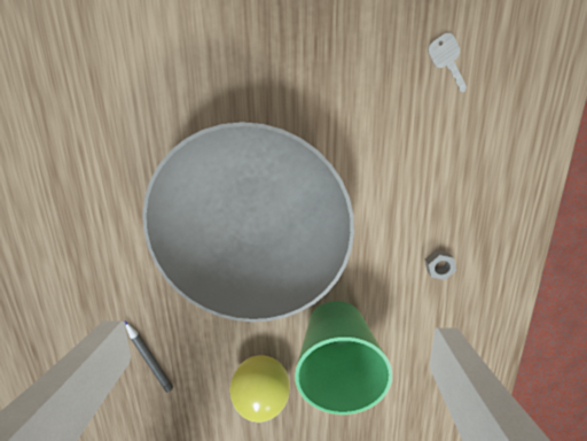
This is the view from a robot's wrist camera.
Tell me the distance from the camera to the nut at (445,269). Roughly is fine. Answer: 14in
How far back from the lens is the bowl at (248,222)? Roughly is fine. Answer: 14in
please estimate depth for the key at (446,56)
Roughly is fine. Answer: 12in
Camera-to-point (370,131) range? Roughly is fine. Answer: 13in
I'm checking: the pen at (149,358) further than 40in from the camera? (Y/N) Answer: N
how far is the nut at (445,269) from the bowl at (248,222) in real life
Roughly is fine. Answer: 8in
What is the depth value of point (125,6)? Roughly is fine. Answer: 12in
